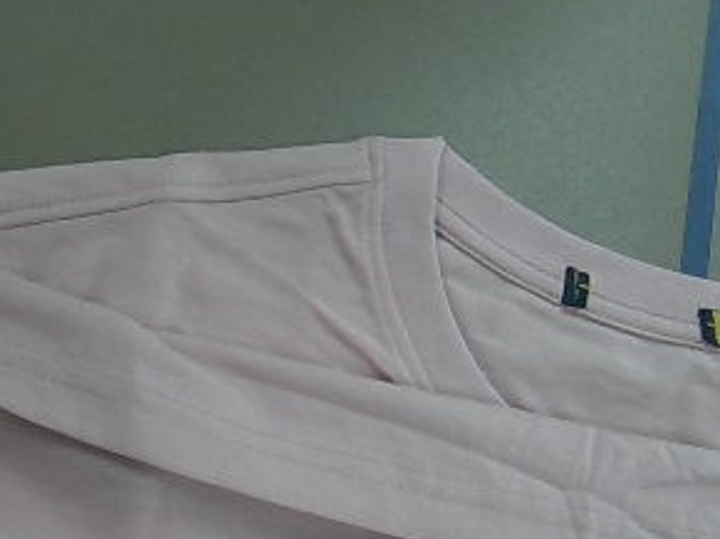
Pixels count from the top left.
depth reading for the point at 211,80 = 333 mm
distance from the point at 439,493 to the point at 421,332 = 46 mm
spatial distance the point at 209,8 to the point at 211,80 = 23 mm
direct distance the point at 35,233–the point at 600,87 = 189 mm
